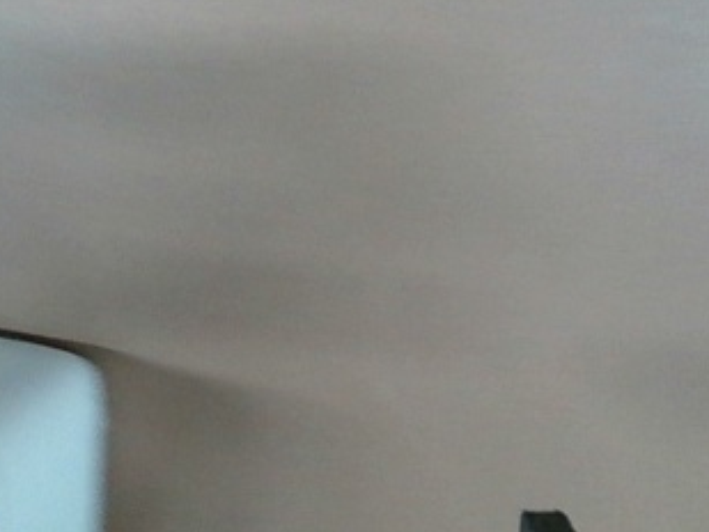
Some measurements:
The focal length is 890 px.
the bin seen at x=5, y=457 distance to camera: 29 cm
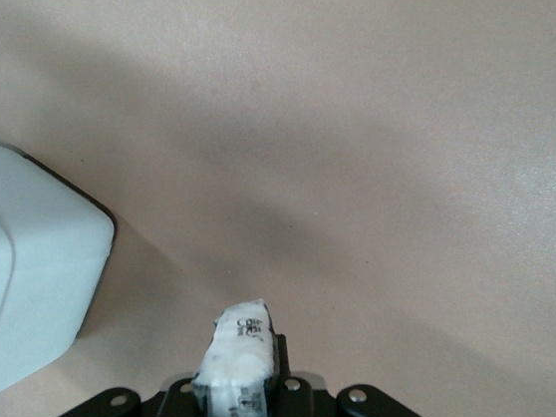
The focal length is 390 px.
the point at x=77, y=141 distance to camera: 31 cm
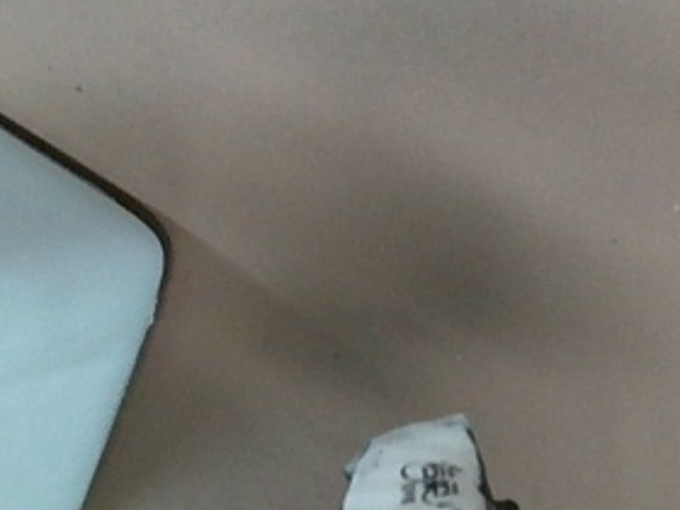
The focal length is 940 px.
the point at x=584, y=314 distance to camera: 25 cm
